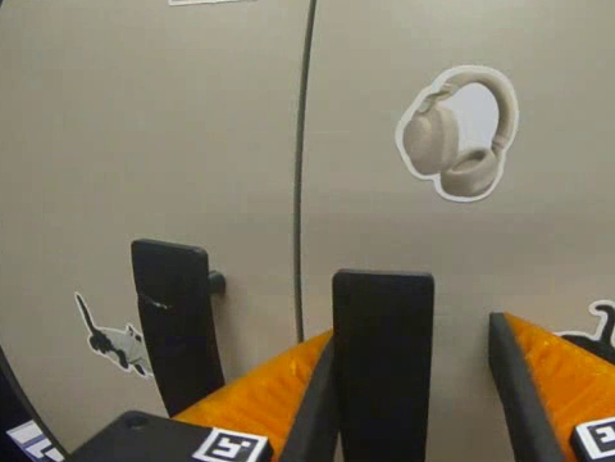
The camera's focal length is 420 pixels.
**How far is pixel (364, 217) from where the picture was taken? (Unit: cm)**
15.1 cm

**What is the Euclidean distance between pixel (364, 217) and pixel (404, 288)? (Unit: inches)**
1.6 in

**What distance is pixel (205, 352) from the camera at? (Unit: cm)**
14.0 cm

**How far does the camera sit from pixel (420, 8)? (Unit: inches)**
5.2 in

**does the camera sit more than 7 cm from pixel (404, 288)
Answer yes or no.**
yes

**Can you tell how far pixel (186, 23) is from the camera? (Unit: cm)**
15.7 cm

